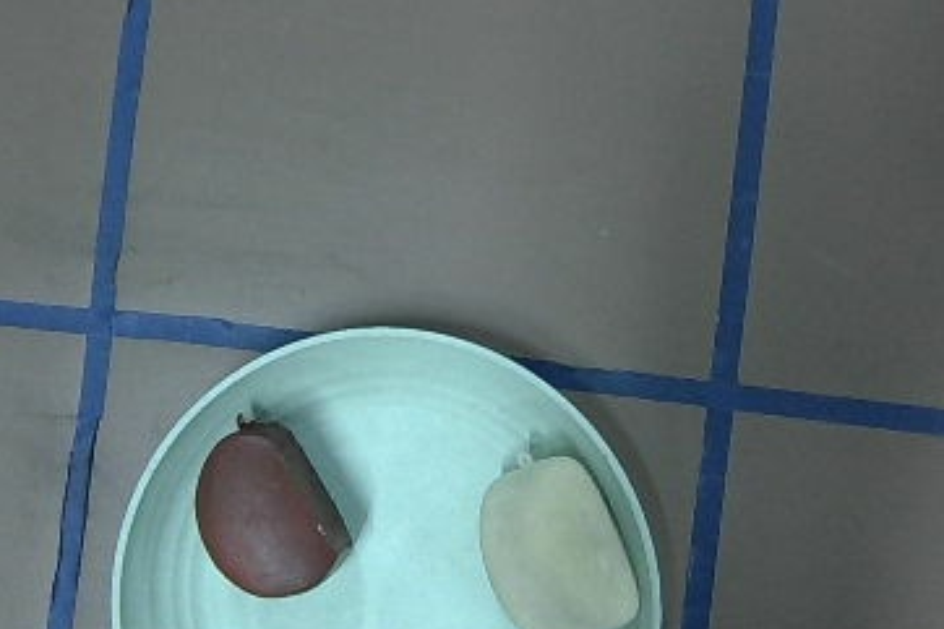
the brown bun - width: 4.7 centimetres.
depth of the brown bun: 43.0 centimetres.
